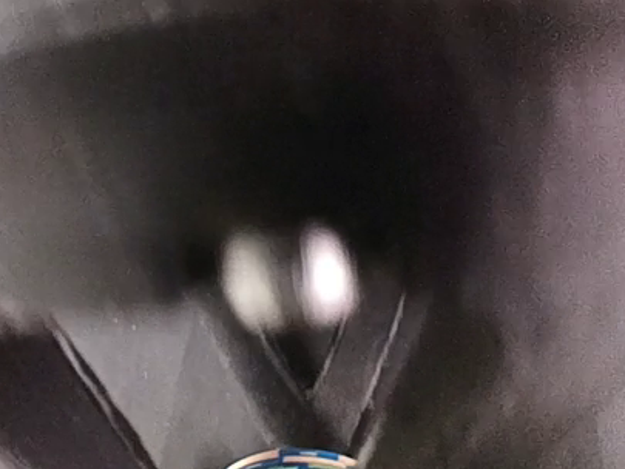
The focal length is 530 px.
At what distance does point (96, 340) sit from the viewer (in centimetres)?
10.9

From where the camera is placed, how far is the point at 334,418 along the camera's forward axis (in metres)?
0.11

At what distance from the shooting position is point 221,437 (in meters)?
0.10

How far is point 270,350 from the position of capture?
111mm

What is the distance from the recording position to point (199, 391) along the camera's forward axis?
107 mm

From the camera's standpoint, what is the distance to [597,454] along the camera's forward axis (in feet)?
0.36

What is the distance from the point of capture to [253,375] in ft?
0.36

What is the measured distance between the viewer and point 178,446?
0.10 m
